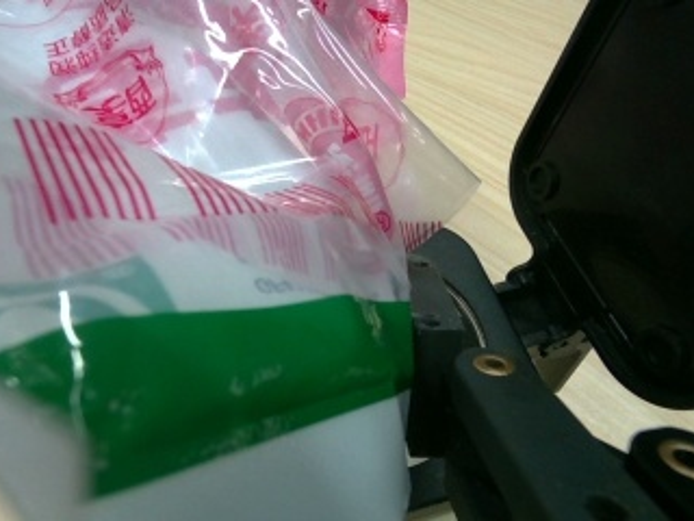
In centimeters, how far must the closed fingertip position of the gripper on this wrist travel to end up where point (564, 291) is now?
4.6

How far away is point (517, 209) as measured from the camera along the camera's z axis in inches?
5.05

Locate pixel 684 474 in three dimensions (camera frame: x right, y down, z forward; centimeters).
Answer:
(3.8, 2.4, 5.3)

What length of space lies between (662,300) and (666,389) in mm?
17

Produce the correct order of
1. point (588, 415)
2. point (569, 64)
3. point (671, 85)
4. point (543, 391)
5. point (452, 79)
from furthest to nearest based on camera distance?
1. point (452, 79)
2. point (588, 415)
3. point (569, 64)
4. point (671, 85)
5. point (543, 391)

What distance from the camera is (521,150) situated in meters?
0.124

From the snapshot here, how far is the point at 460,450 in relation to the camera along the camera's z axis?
0.070 meters

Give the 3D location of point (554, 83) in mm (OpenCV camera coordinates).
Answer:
(48, -41, 110)

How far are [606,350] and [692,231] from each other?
1.27 inches

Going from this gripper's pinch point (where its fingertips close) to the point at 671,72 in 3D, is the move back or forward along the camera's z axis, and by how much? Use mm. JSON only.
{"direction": "back", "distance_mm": 27}

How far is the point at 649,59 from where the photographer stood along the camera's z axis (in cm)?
8.9

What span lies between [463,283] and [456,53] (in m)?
0.284

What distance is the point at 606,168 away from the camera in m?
0.103

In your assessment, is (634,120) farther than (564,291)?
No

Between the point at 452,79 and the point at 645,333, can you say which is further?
the point at 452,79

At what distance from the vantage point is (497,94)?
0.311 metres

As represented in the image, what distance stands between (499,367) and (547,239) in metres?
0.064

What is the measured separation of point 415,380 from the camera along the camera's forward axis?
0.246 ft

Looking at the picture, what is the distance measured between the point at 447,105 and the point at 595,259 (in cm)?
22.1

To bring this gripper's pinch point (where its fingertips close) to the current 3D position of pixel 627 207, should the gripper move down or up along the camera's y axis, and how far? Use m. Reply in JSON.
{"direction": "up", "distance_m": 0.018}

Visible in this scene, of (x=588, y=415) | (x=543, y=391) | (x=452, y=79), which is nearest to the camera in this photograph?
(x=543, y=391)

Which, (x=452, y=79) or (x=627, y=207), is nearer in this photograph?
(x=627, y=207)

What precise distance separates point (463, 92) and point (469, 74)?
0.022 metres

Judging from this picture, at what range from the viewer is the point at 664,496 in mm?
51

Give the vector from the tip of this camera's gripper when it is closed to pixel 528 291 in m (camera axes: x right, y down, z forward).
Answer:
(0.040, 0.002, 0.013)

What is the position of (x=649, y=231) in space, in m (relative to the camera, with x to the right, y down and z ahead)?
(0.061, -0.006, 0.094)

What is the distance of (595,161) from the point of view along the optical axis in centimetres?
10.6
